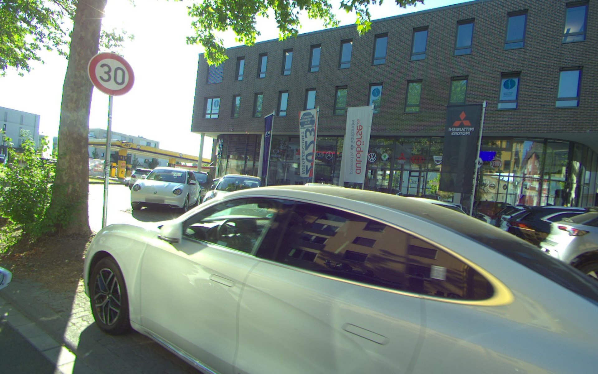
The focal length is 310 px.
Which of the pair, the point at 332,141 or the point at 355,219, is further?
the point at 332,141

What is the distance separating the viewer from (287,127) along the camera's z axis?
78.6 ft

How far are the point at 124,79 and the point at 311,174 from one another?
14228 mm

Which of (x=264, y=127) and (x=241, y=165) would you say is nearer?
(x=264, y=127)

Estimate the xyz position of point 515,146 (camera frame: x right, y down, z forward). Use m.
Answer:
(13.60, -2.99, 19.43)

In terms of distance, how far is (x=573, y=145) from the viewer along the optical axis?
17.5 meters

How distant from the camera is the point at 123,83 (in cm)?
459

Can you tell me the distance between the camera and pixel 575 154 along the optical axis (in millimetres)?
16820

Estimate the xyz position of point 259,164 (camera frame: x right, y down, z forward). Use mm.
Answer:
(-3397, -2480, 25527)

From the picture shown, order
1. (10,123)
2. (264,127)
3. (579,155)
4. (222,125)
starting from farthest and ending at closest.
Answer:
(10,123) > (222,125) > (264,127) > (579,155)

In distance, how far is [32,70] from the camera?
15966 mm

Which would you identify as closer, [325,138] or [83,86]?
[83,86]

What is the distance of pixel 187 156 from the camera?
2038 inches

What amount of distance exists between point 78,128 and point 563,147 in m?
23.5

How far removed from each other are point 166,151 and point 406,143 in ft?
126

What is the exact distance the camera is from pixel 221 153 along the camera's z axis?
28876mm

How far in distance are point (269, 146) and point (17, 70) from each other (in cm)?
1377

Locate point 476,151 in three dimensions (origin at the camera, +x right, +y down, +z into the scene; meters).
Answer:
(7.98, -1.93, 13.87)

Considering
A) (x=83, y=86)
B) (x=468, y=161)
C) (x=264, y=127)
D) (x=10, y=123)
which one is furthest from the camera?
(x=10, y=123)

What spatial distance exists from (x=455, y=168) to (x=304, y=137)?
855cm

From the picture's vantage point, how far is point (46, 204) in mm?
4643

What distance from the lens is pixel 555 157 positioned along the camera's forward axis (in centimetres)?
2068

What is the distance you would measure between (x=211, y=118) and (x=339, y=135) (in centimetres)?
1306
